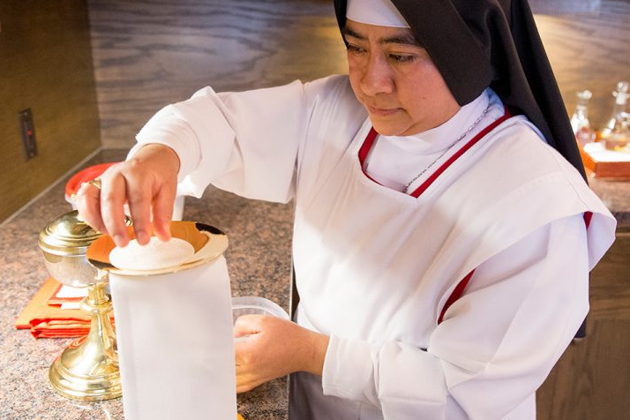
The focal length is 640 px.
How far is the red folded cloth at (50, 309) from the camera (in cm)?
111.4
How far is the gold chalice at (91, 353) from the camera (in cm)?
93.0
